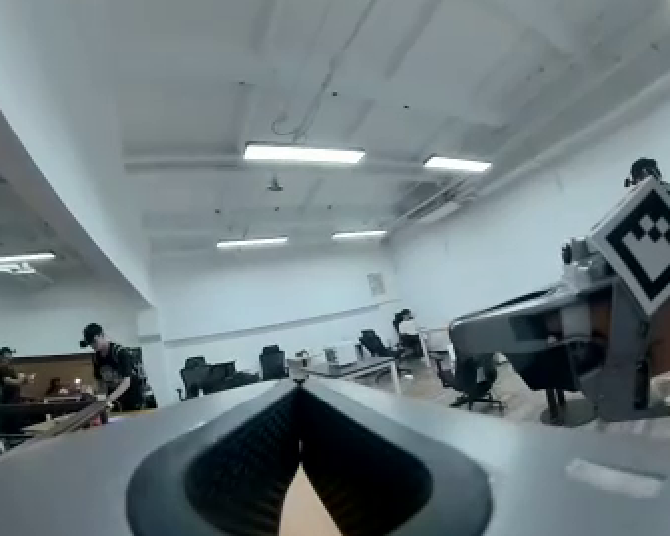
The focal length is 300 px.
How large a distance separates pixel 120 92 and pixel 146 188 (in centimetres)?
177.2

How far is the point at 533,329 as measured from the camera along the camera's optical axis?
0.665 feet

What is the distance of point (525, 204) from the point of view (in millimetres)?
4908

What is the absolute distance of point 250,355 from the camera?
606.6 cm

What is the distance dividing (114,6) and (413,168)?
475.1cm

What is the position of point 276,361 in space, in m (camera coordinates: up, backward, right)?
(-1.944, -5.982, -1.179)

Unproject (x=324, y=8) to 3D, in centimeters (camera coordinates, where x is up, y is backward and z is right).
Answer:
(226.5, -207.7, -4.1)

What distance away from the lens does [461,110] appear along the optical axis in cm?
385.2

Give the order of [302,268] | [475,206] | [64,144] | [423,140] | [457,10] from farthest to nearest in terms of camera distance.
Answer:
1. [302,268]
2. [475,206]
3. [423,140]
4. [457,10]
5. [64,144]

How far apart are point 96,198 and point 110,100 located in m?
1.079

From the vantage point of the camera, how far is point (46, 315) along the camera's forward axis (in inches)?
167.83

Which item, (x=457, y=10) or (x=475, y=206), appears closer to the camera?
(x=457, y=10)

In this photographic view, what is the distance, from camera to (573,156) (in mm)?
4058

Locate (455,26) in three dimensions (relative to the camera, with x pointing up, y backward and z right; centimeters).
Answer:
(254.6, -255.8, 137.4)

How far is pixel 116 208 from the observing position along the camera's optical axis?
2619 millimetres

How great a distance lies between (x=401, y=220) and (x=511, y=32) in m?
4.312

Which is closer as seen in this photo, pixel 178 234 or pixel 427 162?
pixel 427 162

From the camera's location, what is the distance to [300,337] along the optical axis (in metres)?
6.472

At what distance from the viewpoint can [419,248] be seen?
7060mm

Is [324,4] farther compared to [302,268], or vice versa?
[302,268]

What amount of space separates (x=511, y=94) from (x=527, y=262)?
285.8cm

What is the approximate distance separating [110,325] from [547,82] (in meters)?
8.781

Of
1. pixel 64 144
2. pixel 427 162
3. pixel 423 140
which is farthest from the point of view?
pixel 423 140
